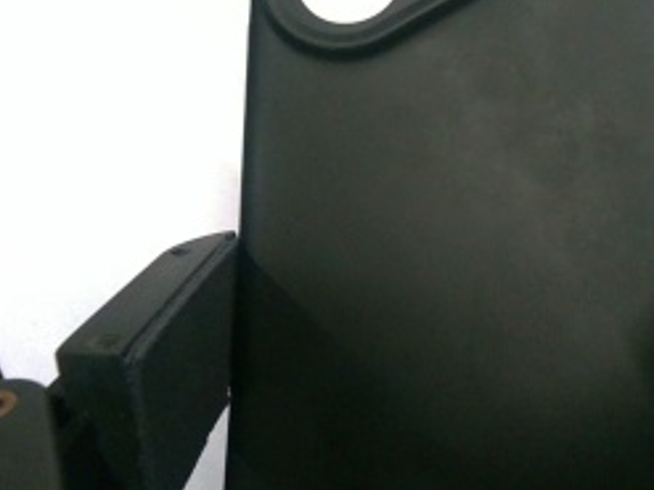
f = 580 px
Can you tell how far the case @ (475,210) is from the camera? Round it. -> 8 cm.
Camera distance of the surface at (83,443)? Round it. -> 6 cm.
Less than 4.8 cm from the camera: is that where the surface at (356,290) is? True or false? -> False.
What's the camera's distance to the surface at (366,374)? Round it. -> 8 cm.
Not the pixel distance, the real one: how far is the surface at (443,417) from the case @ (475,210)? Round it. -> 3 cm.
